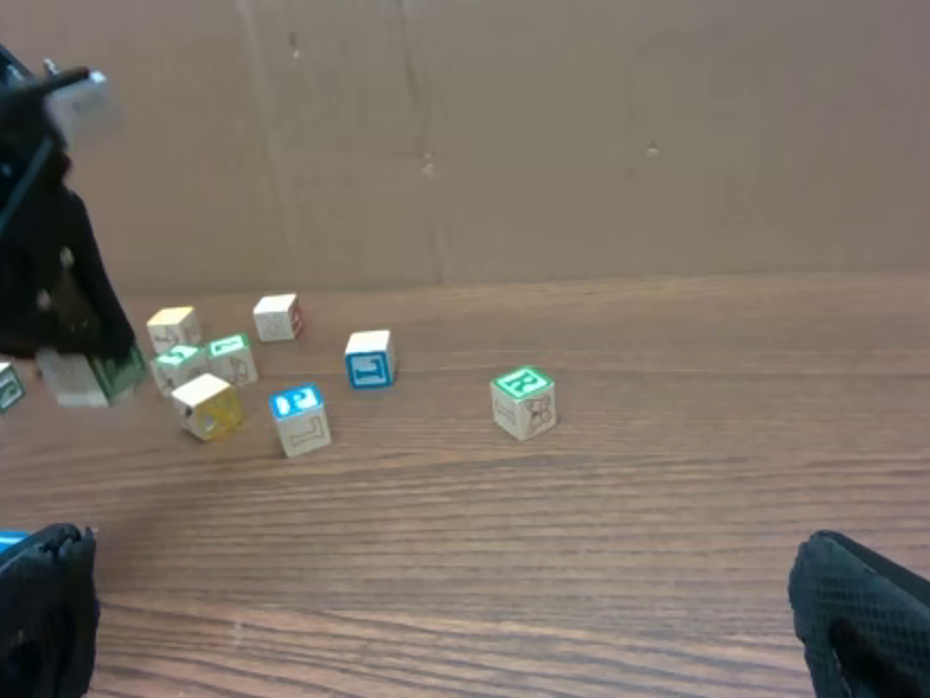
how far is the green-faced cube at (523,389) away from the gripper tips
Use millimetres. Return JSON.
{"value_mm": 324}
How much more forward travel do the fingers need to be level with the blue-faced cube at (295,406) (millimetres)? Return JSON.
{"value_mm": 297}
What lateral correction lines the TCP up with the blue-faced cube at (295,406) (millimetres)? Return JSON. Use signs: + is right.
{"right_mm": -107}
